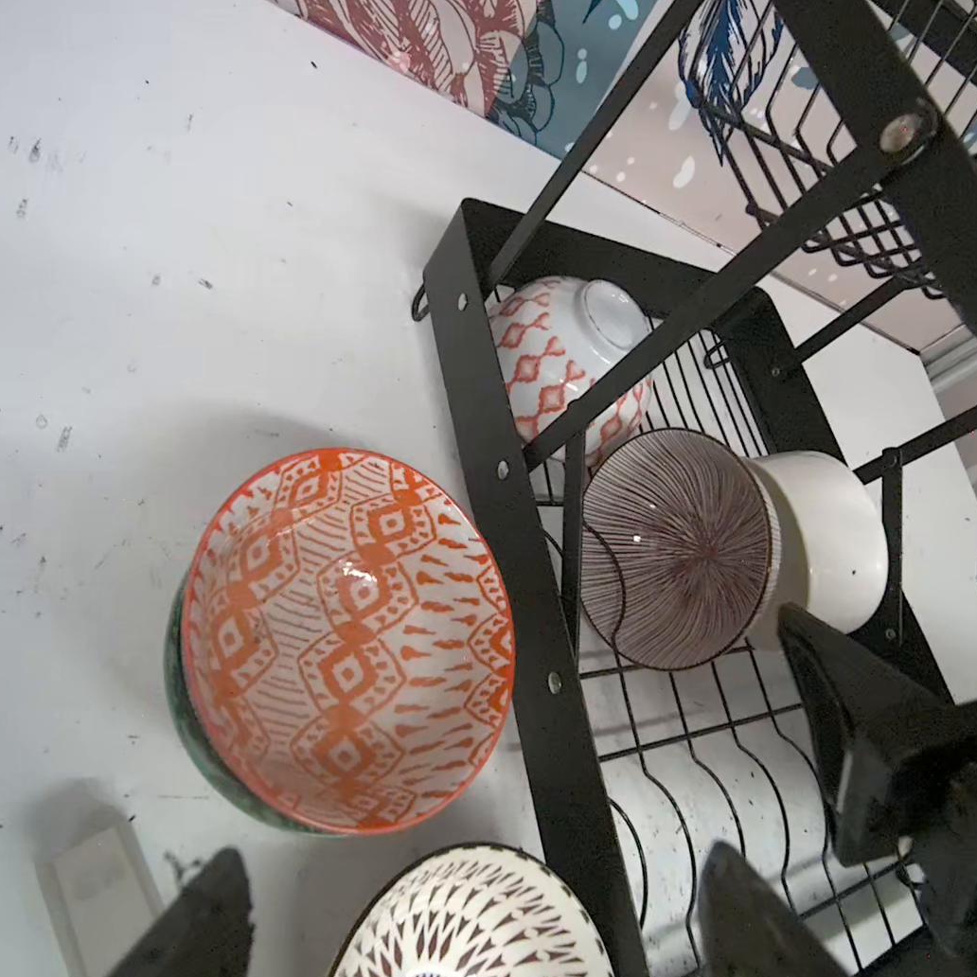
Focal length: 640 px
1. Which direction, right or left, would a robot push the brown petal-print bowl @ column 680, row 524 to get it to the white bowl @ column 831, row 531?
right
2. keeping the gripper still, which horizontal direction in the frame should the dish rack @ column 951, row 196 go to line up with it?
left
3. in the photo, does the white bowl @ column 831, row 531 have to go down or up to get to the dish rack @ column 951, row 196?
up
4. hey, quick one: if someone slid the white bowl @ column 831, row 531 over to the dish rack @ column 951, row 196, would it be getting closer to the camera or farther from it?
closer
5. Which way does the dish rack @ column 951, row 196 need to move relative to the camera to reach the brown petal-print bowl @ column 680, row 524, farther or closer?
farther
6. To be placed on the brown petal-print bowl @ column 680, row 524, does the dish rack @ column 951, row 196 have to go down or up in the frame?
down
